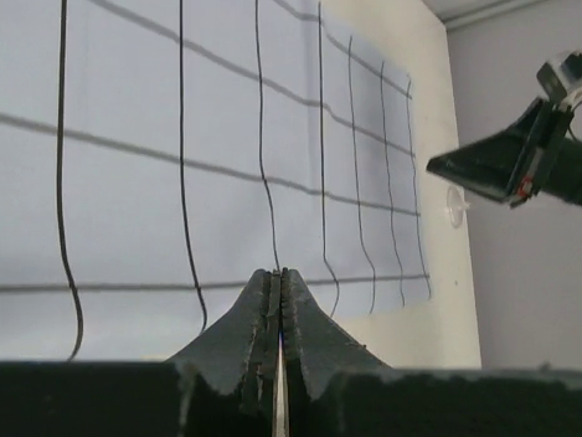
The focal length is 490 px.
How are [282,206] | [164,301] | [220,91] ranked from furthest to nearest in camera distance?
1. [282,206]
2. [220,91]
3. [164,301]

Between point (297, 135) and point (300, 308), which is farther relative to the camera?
point (297, 135)

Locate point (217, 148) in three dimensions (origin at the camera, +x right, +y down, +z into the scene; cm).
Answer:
(-5.1, -4.9, 33.7)

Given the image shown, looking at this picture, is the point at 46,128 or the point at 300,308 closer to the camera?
the point at 300,308

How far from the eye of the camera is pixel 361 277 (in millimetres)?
489

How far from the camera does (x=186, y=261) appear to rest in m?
0.300

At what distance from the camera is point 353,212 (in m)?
0.492

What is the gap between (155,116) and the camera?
295 mm

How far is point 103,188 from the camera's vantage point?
25.9 centimetres

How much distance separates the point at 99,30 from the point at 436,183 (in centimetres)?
56.2

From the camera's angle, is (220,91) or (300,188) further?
(300,188)

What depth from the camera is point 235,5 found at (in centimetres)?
37.2

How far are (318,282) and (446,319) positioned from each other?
1.158ft

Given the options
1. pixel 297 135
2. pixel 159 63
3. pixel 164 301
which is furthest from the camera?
pixel 297 135

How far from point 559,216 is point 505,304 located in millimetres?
173

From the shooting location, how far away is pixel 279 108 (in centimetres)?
40.6

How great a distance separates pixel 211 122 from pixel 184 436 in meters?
0.317

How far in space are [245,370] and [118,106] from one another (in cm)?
23.7

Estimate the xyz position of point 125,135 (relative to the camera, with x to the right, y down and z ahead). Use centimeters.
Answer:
(-9.4, -4.7, 27.5)

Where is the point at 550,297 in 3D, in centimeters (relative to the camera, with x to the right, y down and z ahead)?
(43.1, 13.1, 81.2)

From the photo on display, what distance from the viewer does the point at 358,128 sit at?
0.525m

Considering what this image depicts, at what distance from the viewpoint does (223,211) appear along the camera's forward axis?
0.334m

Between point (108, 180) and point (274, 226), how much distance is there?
5.83 inches
